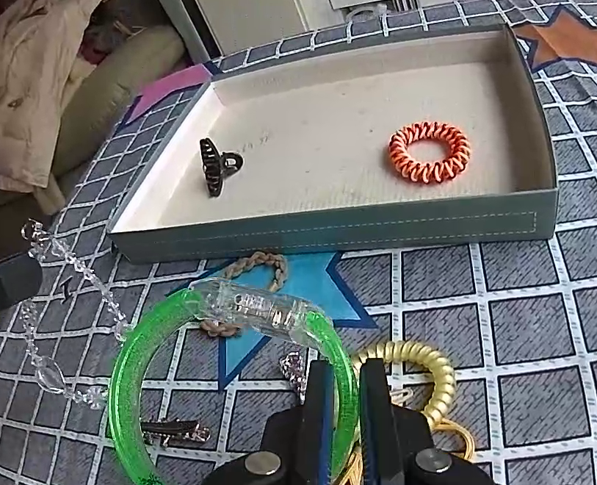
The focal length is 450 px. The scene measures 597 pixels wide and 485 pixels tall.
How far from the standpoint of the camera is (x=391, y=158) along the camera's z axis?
28.1cm

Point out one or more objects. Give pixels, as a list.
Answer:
- gold coil tie (428, 358)
- green bangle (142, 384)

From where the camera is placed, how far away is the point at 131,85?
3.162ft

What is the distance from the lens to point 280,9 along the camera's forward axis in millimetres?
1043

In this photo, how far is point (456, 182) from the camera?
0.262 metres

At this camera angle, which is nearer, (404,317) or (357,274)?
(404,317)

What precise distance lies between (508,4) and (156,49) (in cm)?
93.9

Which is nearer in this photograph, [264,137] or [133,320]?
[133,320]

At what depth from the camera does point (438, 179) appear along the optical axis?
0.260m

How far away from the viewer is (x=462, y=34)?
13.18 inches

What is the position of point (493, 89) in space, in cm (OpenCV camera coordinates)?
(14.9, -12.1, 31.4)

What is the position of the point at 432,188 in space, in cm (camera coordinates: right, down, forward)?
(8.1, -3.3, 26.5)

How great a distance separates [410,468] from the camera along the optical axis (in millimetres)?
70

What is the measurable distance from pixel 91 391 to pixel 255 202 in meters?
0.171

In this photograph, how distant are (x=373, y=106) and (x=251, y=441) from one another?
264 millimetres

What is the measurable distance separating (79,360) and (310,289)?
176 mm

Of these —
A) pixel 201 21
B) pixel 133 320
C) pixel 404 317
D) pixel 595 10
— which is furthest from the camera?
pixel 201 21

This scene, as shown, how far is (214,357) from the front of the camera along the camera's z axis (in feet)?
0.804
